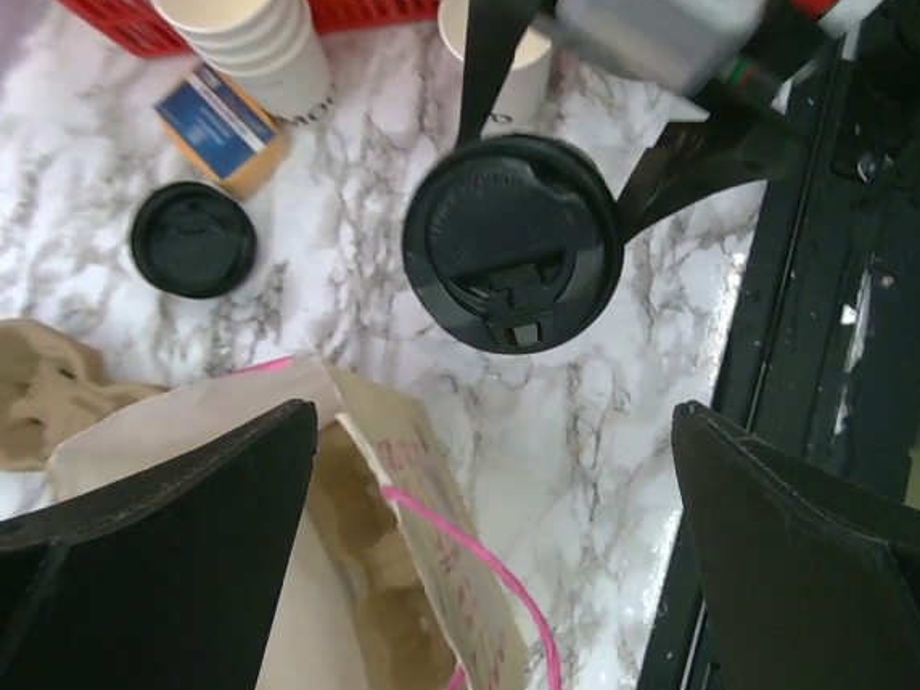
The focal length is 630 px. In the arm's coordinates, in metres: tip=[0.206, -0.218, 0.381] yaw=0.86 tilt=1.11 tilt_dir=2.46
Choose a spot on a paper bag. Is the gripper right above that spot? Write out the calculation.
Paper bag: at (119, 452)
Spot straight below the gripper: (536, 464)
Offset right in the image ≈ -0.173 m
Offset up in the image ≈ -0.003 m
Image right, in the arm's axes = (cos(yaw), sin(yaw)) = (cos(0.86), sin(0.86)) = (0.652, 0.758)
Image up, in the arm's axes = (-sin(yaw), cos(yaw)) = (-0.758, 0.652)
Move = offset right × image right + offset up × image up = -0.173 × (0.652, 0.758) + (-0.003) × (-0.758, 0.652) = (-0.111, -0.133) m
Goal = tip + move = (0.206, -0.218) + (-0.111, -0.133) = (0.095, -0.351) m
Distance to move = √((-0.111)² + (-0.133)²) = 0.173 m
Lined up (within 0.02 m)? 0.173 ≥ 0.02, so no
